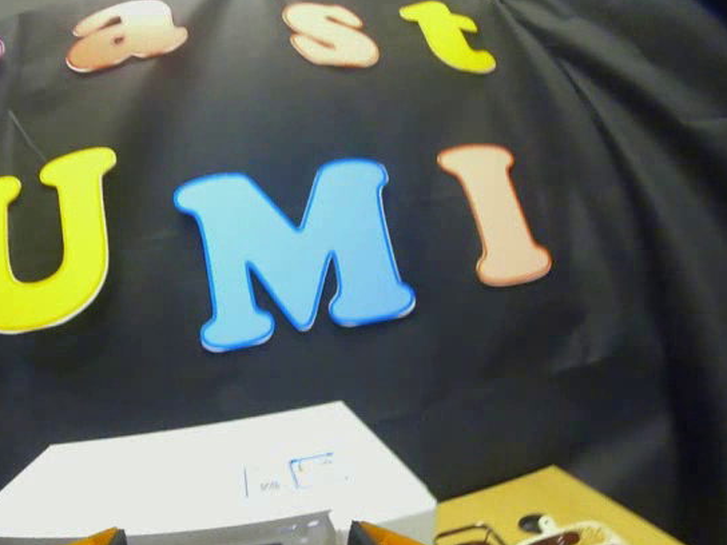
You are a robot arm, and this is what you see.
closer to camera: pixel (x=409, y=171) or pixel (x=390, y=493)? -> pixel (x=390, y=493)
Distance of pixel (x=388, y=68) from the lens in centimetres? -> about 77.4 cm
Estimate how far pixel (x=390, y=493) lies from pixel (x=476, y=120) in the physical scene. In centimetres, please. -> about 78.1 cm
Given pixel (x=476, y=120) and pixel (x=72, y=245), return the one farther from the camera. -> pixel (x=476, y=120)
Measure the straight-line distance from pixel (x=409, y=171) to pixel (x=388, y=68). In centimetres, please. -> about 26.3 cm
